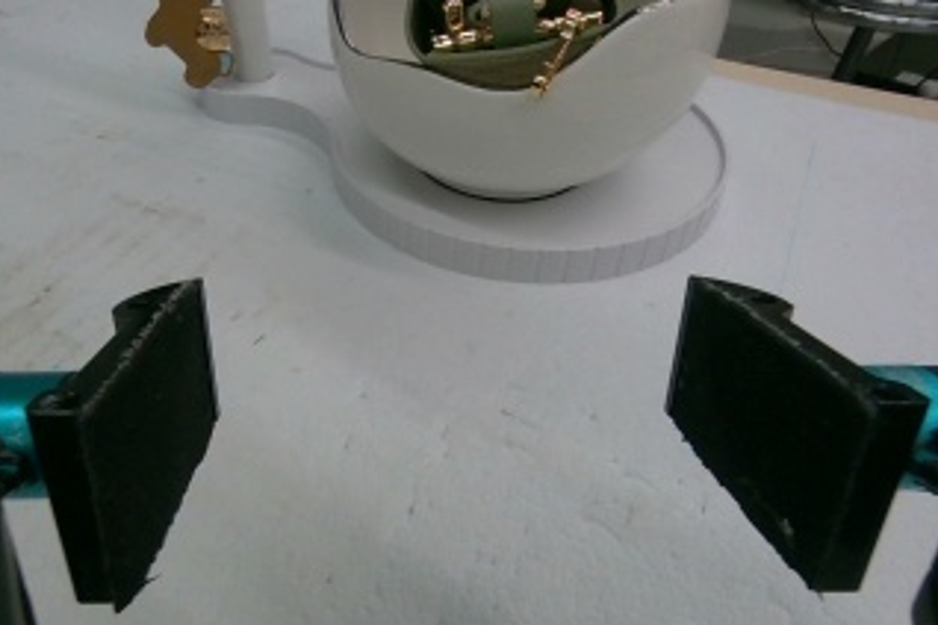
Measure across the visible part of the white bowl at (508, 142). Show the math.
Actual size ≈ 11.0 cm
Edge pixels: (352, 100), (691, 100)
Apparent size = 691 - 352 = 339 px
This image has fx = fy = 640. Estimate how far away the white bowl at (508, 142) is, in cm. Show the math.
Depth = focal length × actual size / apparent size = 640 × 11.0 / 339 = 20.8 cm
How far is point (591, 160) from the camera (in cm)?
21.0
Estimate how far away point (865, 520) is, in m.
0.076
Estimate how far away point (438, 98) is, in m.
0.193
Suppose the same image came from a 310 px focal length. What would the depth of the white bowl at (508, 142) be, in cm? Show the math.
Depth = focal length × actual size / apparent size = 310 × 11.0 / 339 = 10.1 cm
